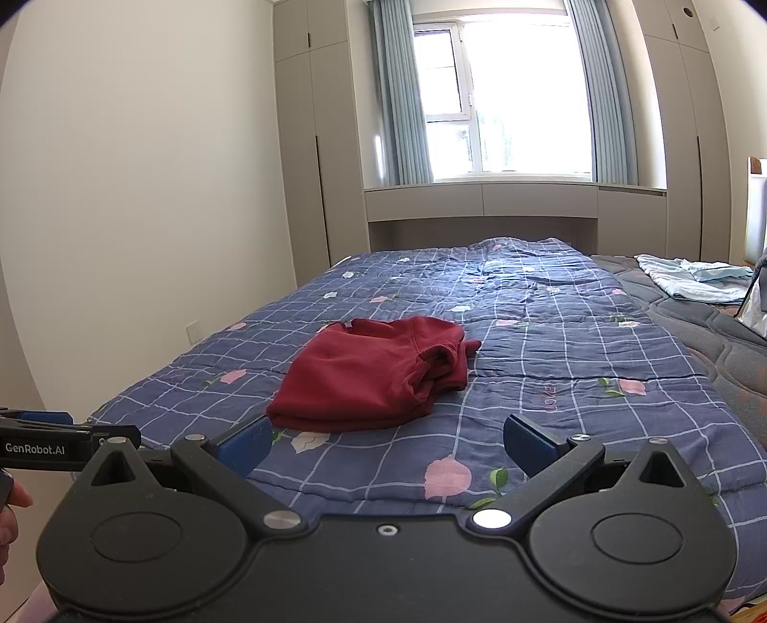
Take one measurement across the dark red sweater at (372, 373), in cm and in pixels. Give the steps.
True span ≈ 23.3 cm
Opposite edges: (284, 379), (467, 367)
Span in the image = √((467 - 284)² + (379 - 367)²) = 183 px
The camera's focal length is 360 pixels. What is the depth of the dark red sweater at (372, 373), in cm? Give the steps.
Distance from the camera = focal length · true span / span in the image = 360 · 23.3 / 183 = 45.8 cm
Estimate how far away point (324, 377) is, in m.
0.43
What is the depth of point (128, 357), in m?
1.15
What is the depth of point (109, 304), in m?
1.06
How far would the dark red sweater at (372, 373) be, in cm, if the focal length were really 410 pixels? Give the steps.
Distance from the camera = focal length · true span / span in the image = 410 · 23.3 / 183 = 52.2 cm
